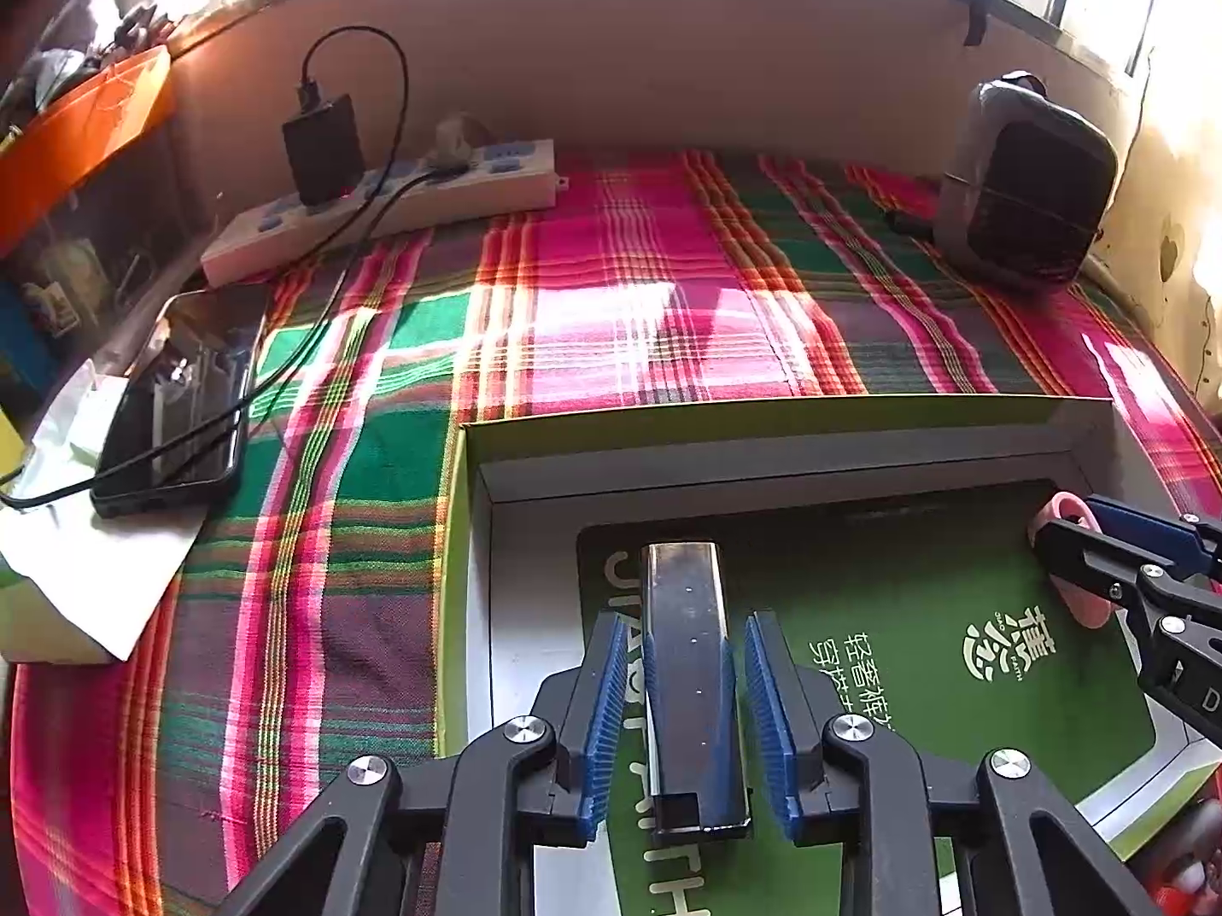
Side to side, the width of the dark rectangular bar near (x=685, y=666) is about 2 cm.
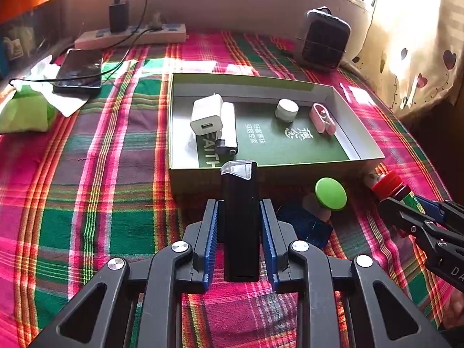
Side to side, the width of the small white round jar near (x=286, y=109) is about 3 cm.
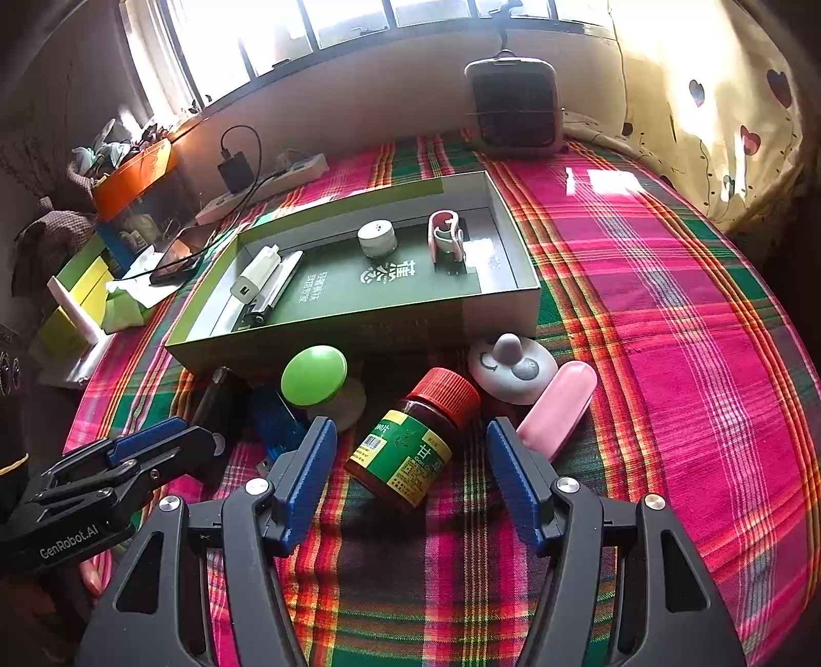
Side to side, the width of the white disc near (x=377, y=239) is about 3 cm.
